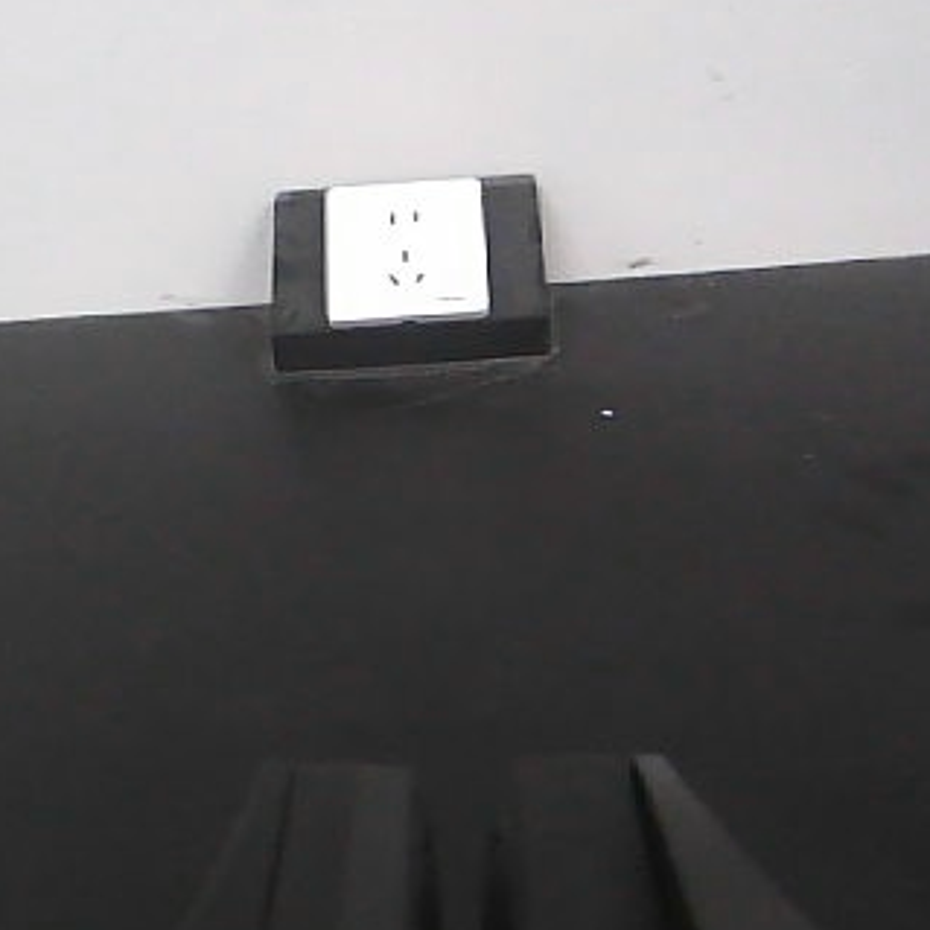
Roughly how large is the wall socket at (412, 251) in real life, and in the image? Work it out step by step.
Physical size: about 8.4 cm
Endpoints: (328, 257), (485, 247)
Size in the image = sqrt((485 - 328)^2 + (257 - 247)^2) = 157 px
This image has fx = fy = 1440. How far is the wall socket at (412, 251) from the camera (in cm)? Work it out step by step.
Depth = focal length * physical size / size in the image = 1440 * 8.4 / 157 = 77.0 cm
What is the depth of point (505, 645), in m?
0.562
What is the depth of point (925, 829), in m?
0.468
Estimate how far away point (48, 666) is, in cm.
57.5
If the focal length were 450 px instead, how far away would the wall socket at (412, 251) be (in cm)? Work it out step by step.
Depth = focal length * physical size / size in the image = 450 * 8.4 / 157 = 24.1 cm
